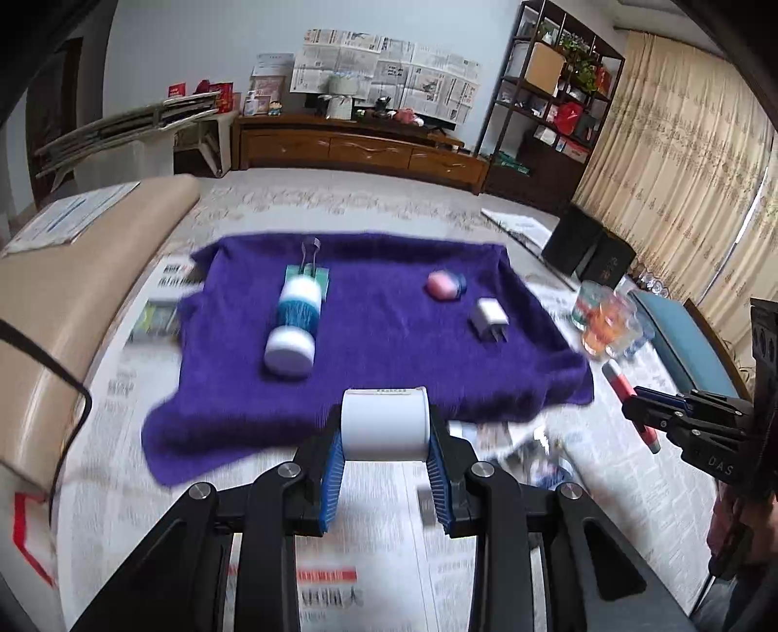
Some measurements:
### Please provide the camera-relative position of the white roll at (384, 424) as an (x, y, z) triple in inches, using the convention x right, y down, z forward.
(0.0, 1.1, 3.8)

